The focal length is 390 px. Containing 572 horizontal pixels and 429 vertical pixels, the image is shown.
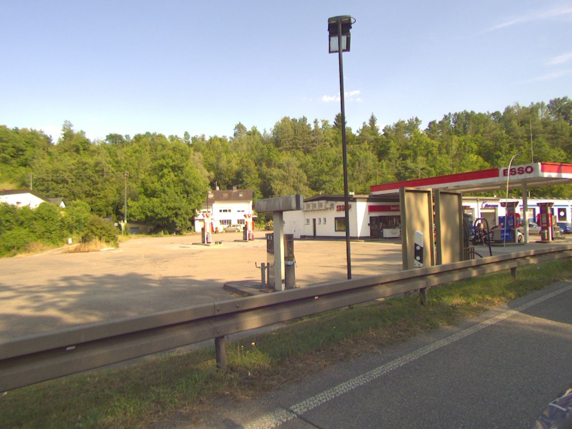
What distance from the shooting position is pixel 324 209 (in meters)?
42.9

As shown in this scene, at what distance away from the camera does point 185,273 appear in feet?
50.1

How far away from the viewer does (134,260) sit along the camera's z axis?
20.8 m

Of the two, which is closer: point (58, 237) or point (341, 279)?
point (341, 279)

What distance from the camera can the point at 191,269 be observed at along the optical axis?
16.3 metres

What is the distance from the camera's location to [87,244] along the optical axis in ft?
112

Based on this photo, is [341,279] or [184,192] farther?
[184,192]

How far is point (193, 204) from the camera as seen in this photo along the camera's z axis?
71949 millimetres

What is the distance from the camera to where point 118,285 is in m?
12.3

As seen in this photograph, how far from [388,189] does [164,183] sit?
1668 inches

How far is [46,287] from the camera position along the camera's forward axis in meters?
11.8

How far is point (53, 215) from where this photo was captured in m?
41.5

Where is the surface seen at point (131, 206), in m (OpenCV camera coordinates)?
(-27.40, -1.37, 66.37)

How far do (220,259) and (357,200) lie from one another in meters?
20.9

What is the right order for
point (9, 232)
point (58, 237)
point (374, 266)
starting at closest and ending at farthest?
point (374, 266) → point (9, 232) → point (58, 237)

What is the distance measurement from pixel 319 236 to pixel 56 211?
30.3 m

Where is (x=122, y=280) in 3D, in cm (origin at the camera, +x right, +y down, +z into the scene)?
(-585, 228, 1336)

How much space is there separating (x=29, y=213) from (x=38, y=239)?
10.1ft

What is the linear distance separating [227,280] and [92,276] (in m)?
5.75

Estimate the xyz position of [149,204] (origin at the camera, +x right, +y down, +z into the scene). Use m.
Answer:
(-23.39, -1.72, 64.59)

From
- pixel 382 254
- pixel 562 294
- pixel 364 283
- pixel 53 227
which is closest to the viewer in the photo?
pixel 562 294

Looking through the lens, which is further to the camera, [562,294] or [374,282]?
[374,282]

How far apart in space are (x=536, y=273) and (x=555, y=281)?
85 cm
